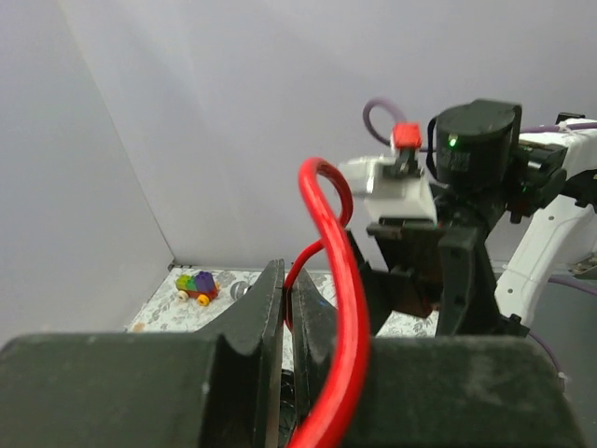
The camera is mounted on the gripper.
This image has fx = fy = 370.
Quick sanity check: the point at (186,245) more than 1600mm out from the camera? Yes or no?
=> no
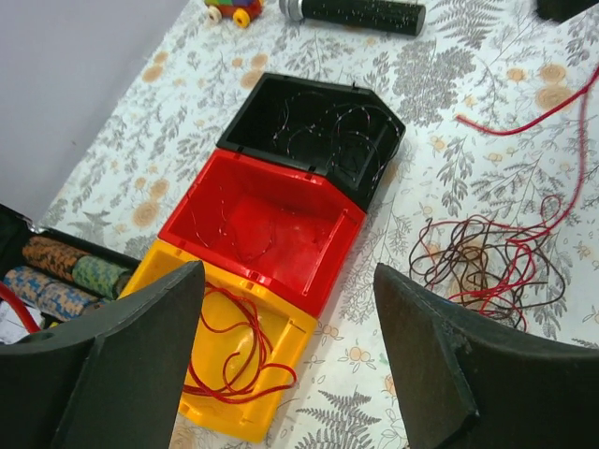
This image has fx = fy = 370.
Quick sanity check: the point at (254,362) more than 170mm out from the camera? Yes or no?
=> yes
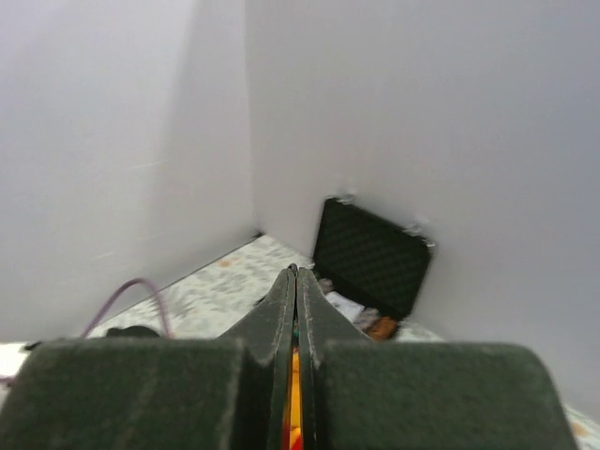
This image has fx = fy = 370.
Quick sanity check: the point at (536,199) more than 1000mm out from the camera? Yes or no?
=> no
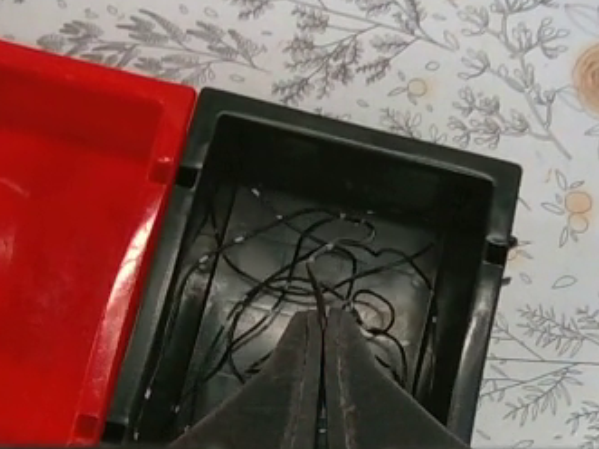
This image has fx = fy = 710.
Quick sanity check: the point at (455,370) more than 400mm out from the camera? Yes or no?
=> no
